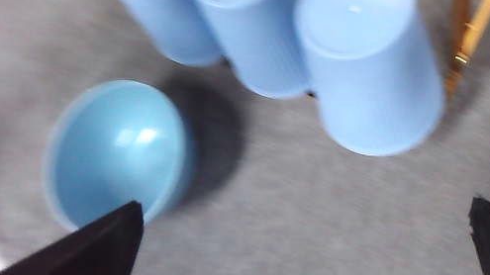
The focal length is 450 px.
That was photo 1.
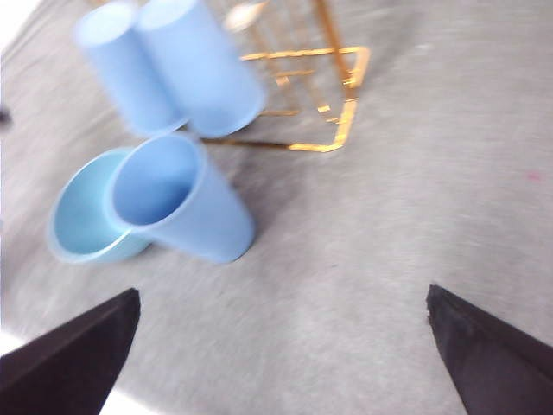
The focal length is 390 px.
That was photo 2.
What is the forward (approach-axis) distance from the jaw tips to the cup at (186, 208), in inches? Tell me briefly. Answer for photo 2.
5.6 inches in the pointing direction.

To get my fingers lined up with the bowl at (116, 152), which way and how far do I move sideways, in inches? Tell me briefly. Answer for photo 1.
Best guess: 6.5 inches left.

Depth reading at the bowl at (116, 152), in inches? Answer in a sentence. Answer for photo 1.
The camera is 15.2 inches from the bowl at (116, 152).

